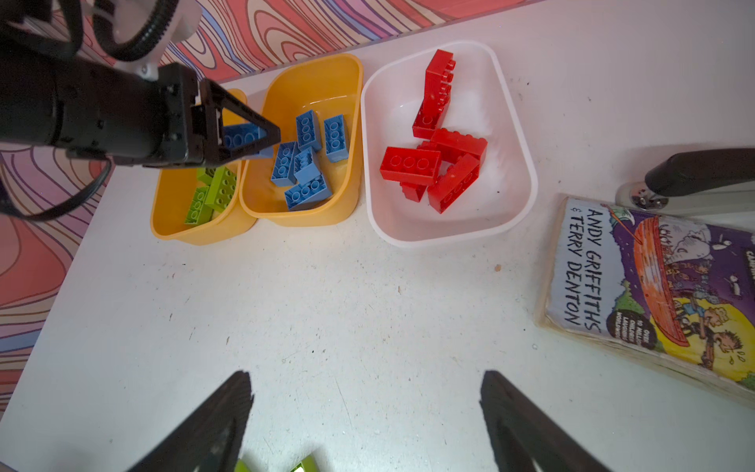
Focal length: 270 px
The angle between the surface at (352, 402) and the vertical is 90°.
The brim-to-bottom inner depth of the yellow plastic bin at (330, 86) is 0.06 meters.
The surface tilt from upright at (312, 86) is 11°.
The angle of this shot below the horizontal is 64°.
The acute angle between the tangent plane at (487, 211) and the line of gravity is 88°.
